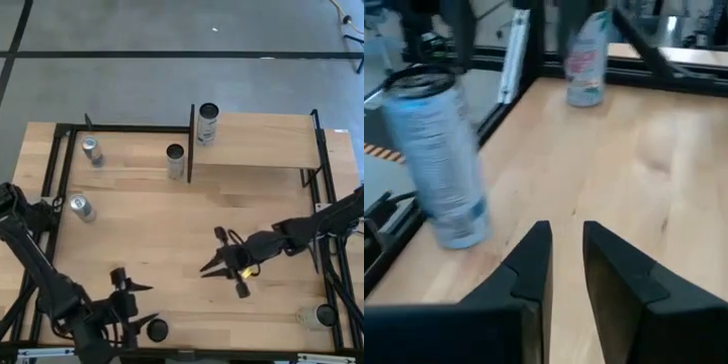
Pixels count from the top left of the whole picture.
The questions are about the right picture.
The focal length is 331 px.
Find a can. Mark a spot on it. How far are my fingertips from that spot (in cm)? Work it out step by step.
Where the fingertips would meet: pixel (566, 237), depth ≈ 10.9 cm
Can: pixel (436, 161), depth ≈ 24.2 cm
Forward = object depth - fingertip depth = 24.2 - 10.9 = 13.3 cm
Right of the fingertips ≈ -8.3 cm
Down from the fingertips ≈ -3.3 cm
Total distance = √(forward² + right² + down²) = √(13.3² + (-8.3)² + (-3.3)²) = 16.0 cm
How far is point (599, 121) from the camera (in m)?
0.46
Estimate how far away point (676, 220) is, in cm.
32.0
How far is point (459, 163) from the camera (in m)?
0.25
